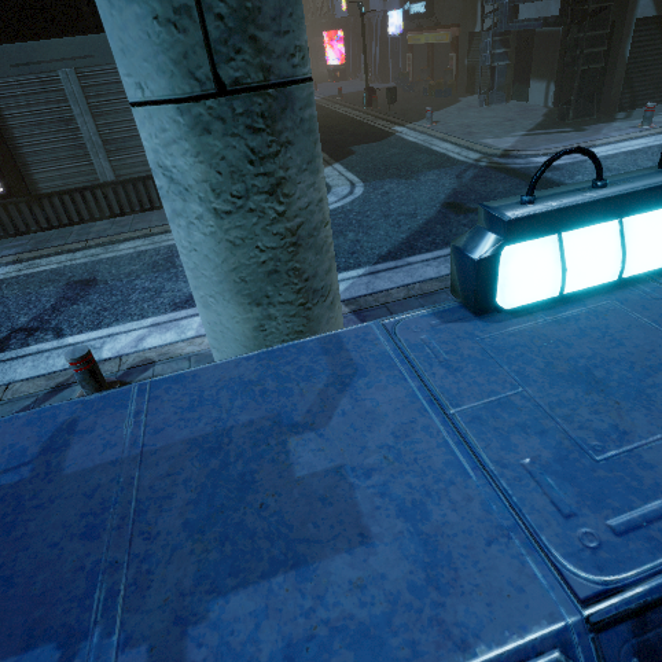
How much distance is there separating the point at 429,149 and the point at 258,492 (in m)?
12.8

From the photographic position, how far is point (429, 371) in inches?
61.6

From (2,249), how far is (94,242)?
6.54 feet

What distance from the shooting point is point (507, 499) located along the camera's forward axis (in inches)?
44.7

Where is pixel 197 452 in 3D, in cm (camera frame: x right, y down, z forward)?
(-41, 37, 140)

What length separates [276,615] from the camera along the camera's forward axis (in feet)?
3.25

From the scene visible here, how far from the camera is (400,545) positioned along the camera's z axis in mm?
1076

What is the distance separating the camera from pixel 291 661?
92cm

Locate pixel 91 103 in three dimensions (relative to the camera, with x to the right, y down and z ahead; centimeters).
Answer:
(-483, -462, 877)

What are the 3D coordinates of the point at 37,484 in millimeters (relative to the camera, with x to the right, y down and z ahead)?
(-879, 455, 1378)

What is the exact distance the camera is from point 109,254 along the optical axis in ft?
27.4

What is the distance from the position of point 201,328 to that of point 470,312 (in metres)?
4.59

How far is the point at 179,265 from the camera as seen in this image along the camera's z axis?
24.7 feet

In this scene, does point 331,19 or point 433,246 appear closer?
point 433,246

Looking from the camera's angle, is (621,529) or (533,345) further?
(533,345)

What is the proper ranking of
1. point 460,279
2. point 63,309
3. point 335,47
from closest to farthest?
point 460,279 → point 63,309 → point 335,47

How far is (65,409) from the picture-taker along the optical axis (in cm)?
165

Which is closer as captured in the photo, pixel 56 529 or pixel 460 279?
pixel 56 529

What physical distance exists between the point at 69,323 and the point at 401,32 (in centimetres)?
2597

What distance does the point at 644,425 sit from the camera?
1261 mm

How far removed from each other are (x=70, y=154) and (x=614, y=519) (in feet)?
36.0

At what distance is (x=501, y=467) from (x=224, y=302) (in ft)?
4.89

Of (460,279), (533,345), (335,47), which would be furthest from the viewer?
(335,47)
